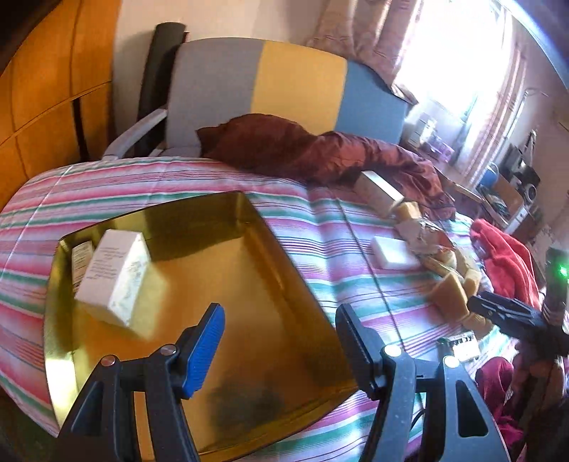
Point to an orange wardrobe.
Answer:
[53,89]

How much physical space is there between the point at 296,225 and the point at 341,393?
24.4 cm

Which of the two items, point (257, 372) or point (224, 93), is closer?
point (257, 372)

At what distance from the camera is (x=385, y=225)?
40.4 cm

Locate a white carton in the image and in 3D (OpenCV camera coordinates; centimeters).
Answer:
(114, 274), at (-16.1, 2.5, 16.9)

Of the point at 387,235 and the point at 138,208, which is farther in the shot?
the point at 387,235

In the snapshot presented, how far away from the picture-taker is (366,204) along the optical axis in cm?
43.7

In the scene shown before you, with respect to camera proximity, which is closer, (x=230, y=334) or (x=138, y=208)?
(x=230, y=334)

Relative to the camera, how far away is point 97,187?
315 mm

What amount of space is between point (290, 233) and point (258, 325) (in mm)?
148

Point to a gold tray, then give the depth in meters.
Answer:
[249, 302], 0.240 meters

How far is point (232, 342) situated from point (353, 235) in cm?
25.1

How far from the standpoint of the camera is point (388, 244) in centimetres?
32.9

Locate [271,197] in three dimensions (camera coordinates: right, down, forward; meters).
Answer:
(-0.013, -0.088, 0.370)

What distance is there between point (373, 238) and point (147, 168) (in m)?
0.459

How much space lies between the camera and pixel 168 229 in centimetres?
27.0

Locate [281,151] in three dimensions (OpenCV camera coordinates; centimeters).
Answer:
(0.3, -17.7, 37.1)

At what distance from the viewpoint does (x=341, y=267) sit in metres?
0.301

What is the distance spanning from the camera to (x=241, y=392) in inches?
6.85

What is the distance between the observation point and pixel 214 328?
99 mm
